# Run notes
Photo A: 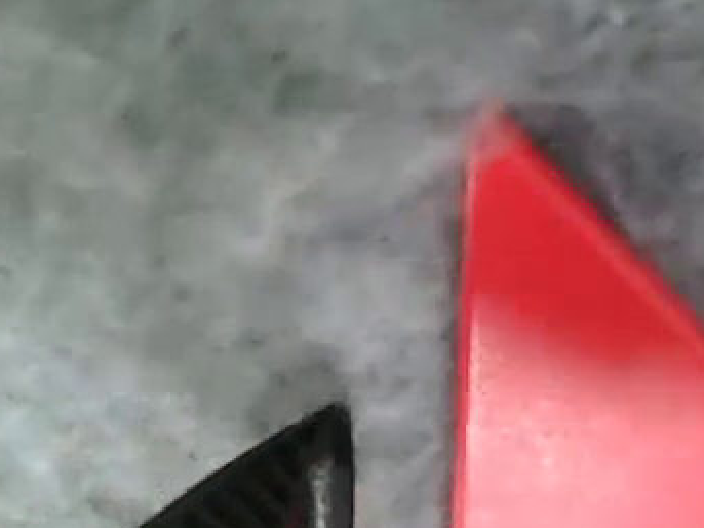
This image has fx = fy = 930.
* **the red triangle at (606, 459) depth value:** 0.114 m.
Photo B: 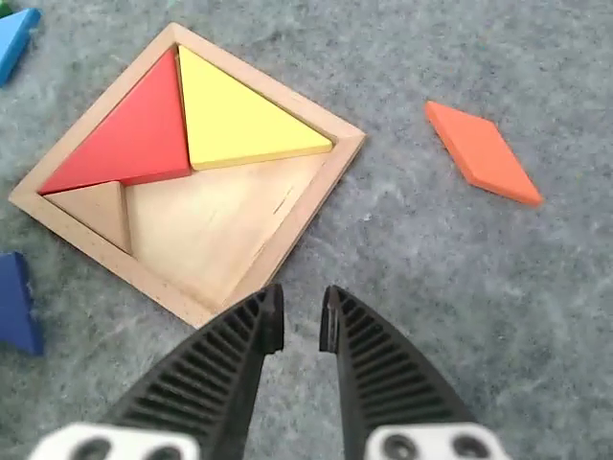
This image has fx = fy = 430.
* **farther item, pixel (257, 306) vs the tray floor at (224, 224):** The tray floor at (224, 224).
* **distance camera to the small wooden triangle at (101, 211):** 0.201 m.
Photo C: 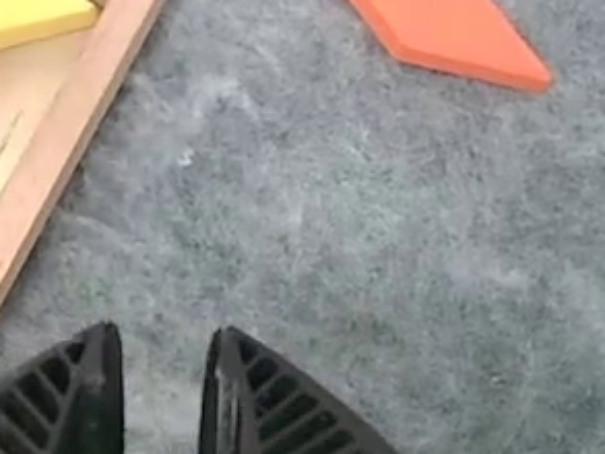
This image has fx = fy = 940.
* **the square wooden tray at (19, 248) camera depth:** 0.193 m.
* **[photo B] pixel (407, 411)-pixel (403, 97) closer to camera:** Pixel (407, 411).
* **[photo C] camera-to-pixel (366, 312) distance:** 0.209 m.
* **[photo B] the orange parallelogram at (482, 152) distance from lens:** 0.220 m.
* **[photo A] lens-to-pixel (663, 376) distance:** 0.108 m.
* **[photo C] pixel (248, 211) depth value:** 0.211 m.
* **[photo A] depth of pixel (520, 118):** 0.099 m.
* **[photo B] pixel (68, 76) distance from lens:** 0.233 m.
